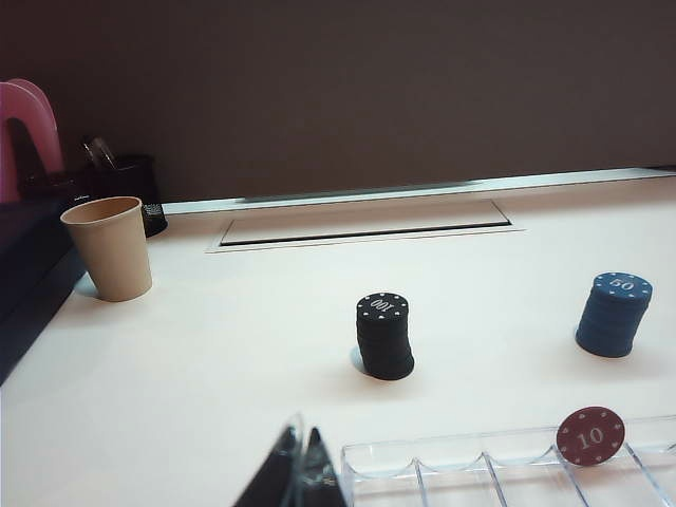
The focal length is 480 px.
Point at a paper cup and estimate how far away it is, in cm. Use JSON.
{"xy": [104, 226], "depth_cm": 45.4}
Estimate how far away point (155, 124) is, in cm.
66.5
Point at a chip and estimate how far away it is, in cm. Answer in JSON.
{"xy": [589, 435], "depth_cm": 26.4}
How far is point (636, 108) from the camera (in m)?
0.66
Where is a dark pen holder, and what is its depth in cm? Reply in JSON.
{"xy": [132, 179], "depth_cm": 62.5}
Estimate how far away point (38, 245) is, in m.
0.47
